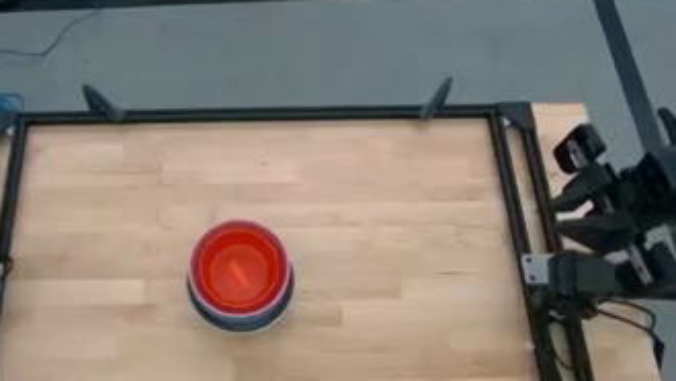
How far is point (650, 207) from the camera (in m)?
0.643
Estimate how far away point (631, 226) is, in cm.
62.6
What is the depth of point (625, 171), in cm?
65.7
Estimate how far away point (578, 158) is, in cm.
69.3
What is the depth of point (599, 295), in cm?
89.8
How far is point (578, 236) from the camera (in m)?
0.653
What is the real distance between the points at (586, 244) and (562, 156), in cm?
11.3
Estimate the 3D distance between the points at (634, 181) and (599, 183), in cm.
3.8
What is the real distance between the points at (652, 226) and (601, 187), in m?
0.071
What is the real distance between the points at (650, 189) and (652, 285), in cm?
9.4
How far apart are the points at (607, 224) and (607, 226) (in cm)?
0.2
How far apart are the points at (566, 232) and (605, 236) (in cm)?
4.5
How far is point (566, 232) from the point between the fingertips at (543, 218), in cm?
2.6
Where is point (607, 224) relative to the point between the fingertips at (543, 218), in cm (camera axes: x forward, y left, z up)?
-0.8, -5.9, -0.6
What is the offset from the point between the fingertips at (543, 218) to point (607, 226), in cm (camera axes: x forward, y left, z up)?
-0.9, -5.8, -0.8
